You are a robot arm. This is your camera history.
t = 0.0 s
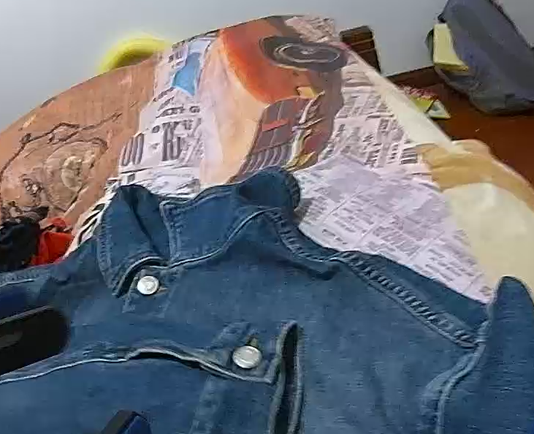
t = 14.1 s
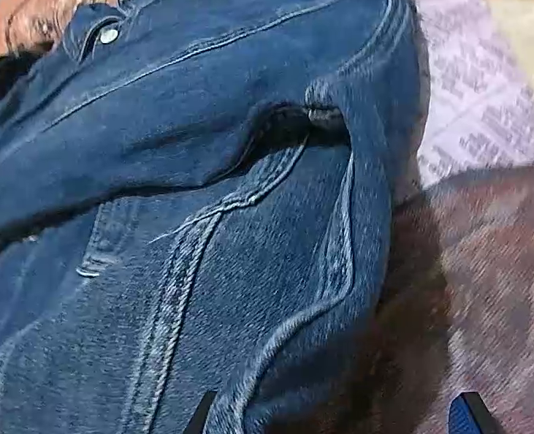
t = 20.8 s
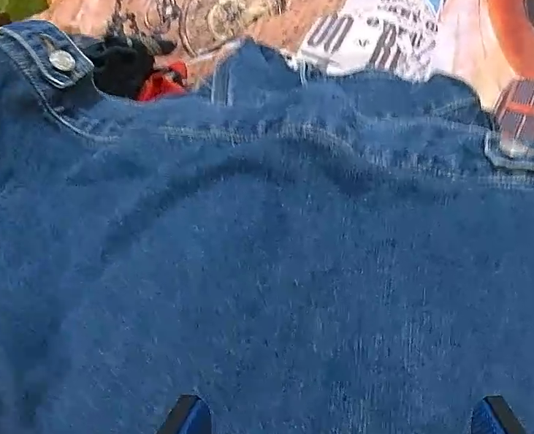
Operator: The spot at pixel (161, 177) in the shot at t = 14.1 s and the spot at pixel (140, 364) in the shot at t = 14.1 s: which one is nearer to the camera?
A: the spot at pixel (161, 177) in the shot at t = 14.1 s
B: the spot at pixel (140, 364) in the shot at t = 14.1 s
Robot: B: the spot at pixel (140, 364) in the shot at t = 14.1 s
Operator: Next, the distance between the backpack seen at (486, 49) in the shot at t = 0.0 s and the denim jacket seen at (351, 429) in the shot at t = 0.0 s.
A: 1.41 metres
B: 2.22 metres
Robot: A: 1.41 metres
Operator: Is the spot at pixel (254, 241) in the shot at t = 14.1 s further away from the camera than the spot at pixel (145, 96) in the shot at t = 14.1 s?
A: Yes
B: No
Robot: B: No
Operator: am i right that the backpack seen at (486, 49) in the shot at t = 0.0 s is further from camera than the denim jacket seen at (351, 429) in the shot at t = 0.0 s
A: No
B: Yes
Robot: B: Yes
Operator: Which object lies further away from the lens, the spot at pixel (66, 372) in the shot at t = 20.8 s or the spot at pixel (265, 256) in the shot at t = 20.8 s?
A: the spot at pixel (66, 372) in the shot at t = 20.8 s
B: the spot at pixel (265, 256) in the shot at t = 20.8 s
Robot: B: the spot at pixel (265, 256) in the shot at t = 20.8 s
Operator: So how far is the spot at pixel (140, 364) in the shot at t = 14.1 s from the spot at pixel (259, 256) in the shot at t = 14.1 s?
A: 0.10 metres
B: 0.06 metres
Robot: B: 0.06 metres
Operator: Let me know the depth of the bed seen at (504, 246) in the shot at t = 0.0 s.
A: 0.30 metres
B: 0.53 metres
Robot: A: 0.30 metres
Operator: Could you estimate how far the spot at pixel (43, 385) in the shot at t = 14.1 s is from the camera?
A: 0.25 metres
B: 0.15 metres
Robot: B: 0.15 metres
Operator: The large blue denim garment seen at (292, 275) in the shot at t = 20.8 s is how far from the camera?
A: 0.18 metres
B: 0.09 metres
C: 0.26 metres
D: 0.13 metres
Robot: A: 0.18 metres
